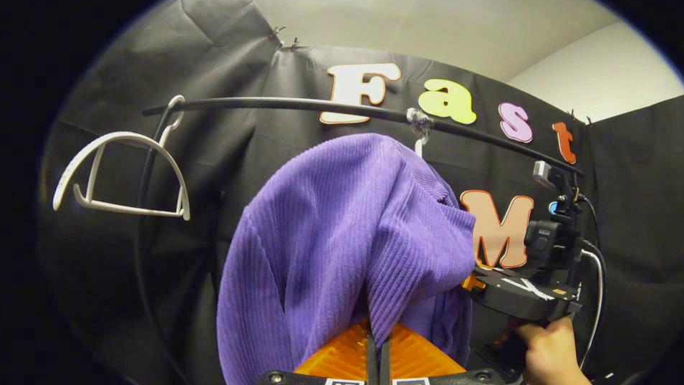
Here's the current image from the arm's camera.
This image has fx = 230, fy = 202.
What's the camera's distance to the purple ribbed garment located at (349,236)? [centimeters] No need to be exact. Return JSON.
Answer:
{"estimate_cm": 11}
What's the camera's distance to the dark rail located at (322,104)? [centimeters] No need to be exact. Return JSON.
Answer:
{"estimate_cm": 26}
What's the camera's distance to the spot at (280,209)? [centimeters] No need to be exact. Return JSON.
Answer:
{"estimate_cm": 13}
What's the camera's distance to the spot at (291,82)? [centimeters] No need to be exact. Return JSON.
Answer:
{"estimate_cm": 74}
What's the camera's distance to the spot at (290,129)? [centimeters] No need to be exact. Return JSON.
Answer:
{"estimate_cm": 67}
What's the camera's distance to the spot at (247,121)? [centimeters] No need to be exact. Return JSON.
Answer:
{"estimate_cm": 62}
